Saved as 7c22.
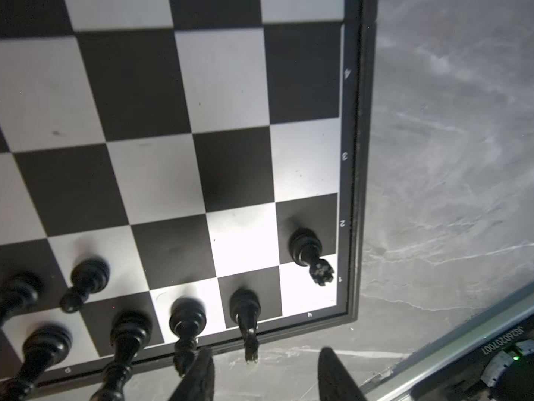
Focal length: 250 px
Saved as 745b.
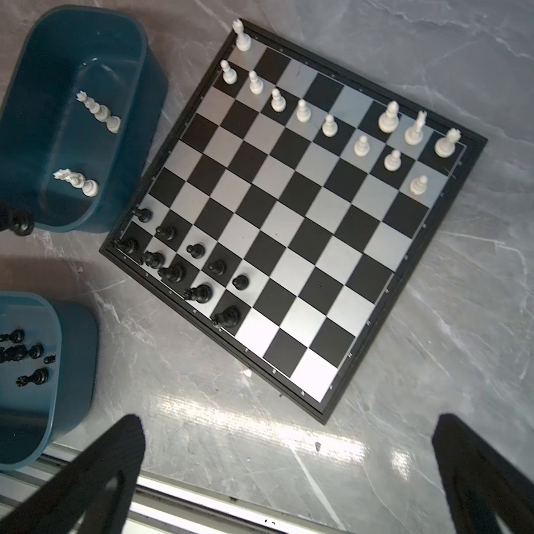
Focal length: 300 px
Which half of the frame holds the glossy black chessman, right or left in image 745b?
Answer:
left
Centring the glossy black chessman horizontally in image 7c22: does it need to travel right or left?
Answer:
right
